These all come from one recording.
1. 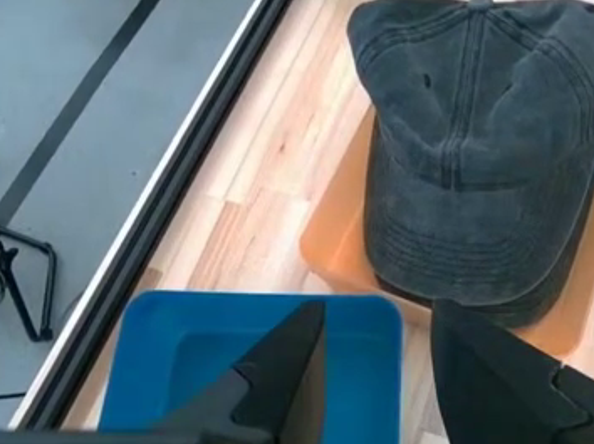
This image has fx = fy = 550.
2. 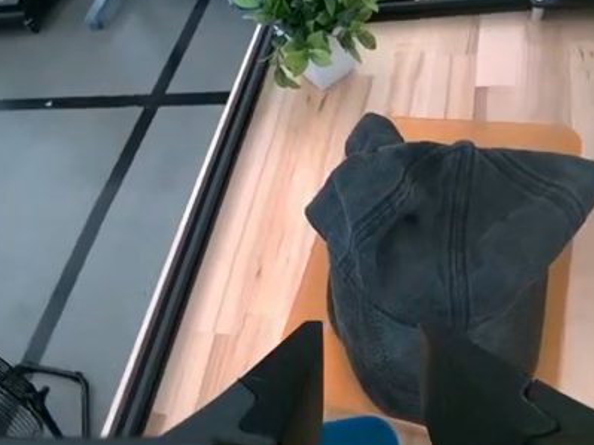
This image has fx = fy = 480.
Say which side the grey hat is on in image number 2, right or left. right
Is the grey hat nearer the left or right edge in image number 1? right
